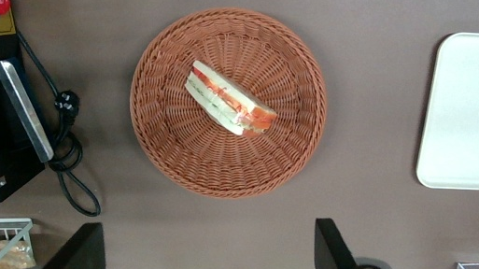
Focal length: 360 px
1. Measured lengthwise in real life, which is shorter, the round reddish-brown basket seen at (165, 148) or the sandwich?
sandwich
2. In the image, should the round reddish-brown basket seen at (165, 148) move up or down to reach the sandwich?
up
3. Which lateral direction should the round reddish-brown basket seen at (165, 148) be displaced in so that it is horizontally centred in the frame, the camera remaining stationary?
right
